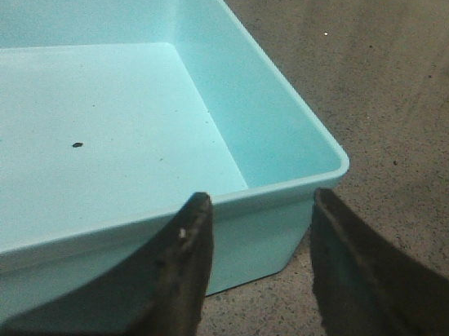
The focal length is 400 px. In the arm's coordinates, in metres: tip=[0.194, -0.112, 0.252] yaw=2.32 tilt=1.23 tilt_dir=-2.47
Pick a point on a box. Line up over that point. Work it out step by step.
Box: pixel (142, 101)
Where the gripper would land: below the image
Error right in the image ≈ -0.075 m
Error up in the image ≈ 0.227 m
Image right, in the arm's axes = (cos(yaw), sin(yaw)) = (cos(2.32), sin(2.32)) = (-0.681, 0.732)
Image up, in the arm's axes = (-sin(yaw), cos(yaw)) = (-0.732, -0.681)
Move = error right × image right + error up × image up = -0.075 × (-0.681, 0.732) + 0.227 × (-0.732, -0.681) = (-0.115, -0.209) m
New position = tip + move = (0.194, -0.112) + (-0.115, -0.209) = (0.079, -0.321) m
Length of the move = √((-0.115)² + (-0.209)²) = 0.239 m
Lined up before the move (within 0.02 m)? 0.239 ≥ 0.02, so no
